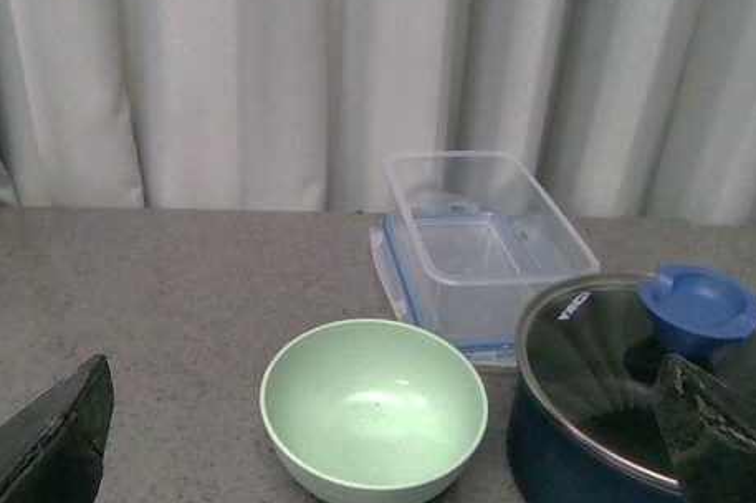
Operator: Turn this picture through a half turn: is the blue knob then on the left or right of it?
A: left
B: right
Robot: A
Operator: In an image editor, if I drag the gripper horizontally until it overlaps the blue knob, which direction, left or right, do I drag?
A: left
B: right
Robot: B
